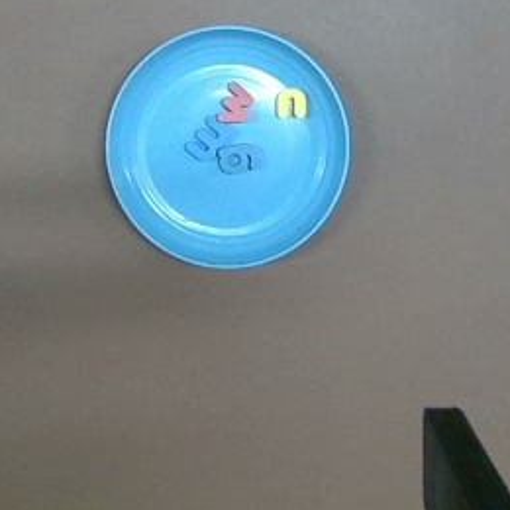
The estimated width of the blue plate at (228, 122) is 19.6 cm.
